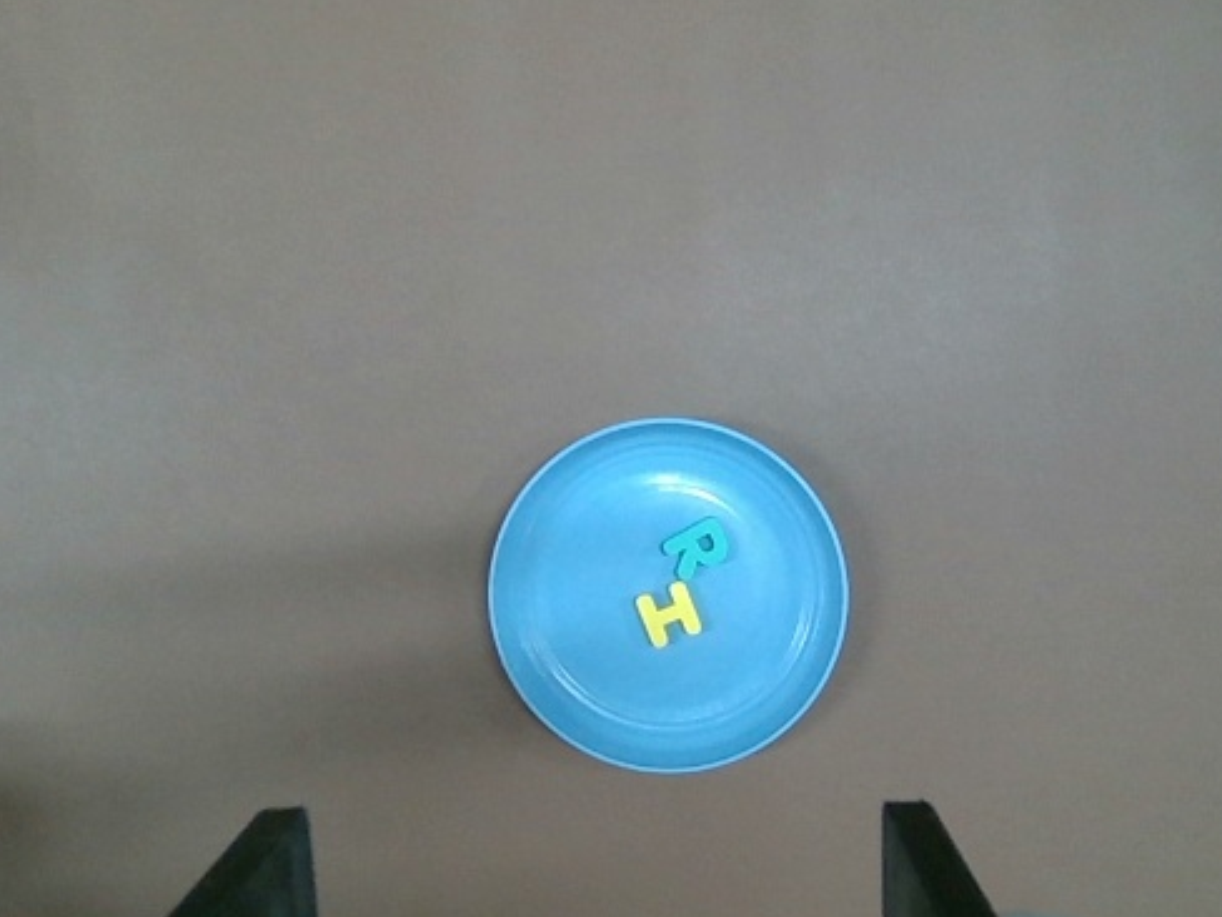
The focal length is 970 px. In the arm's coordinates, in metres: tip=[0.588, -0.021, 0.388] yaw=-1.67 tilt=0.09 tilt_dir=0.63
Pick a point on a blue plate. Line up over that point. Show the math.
Blue plate: pixel (669, 597)
Where the gripper would land: (680, 538)
Offset right in the image ≈ -0.006 m
Offset up in the image ≈ -0.033 m
Image right, in the arm's axes = (cos(yaw), sin(yaw)) = (cos(-1.67), sin(-1.67)) = (-0.099, -0.995)
Image up, in the arm's axes = (-sin(yaw), cos(yaw)) = (0.995, -0.099)
Move = offset right × image right + offset up × image up = -0.006 × (-0.099, -0.995) + (-0.033) × (0.995, -0.099) = (-0.032, 0.009) m
Goal = tip + move = (0.588, -0.021) + (-0.032, 0.009) = (0.556, -0.012) m
Distance to move = √((-0.032)² + 0.009²) = 0.033 m
Lined up before the move (within 0.02 m)? 0.033 ≥ 0.02, so no
